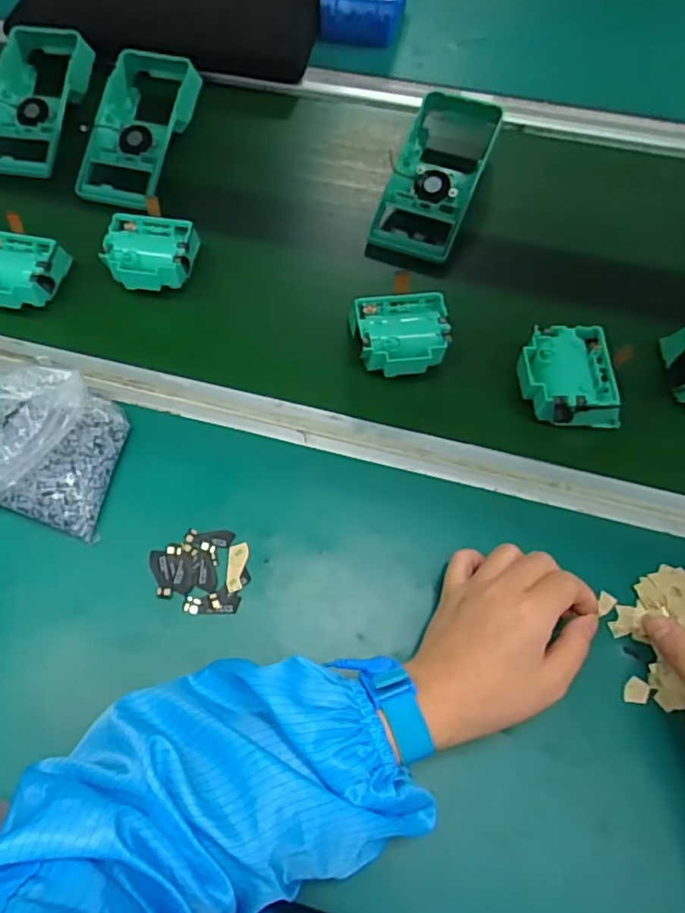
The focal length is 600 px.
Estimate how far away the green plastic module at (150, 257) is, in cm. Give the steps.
Edge pixels: (100, 252), (198, 252)
Actual size ≈ 8.9 cm
Apparent size = 198 - 100 = 98 px
Depth = focal length * actual size / apparent size = 600 * 8.9 / 98 = 54.5 cm
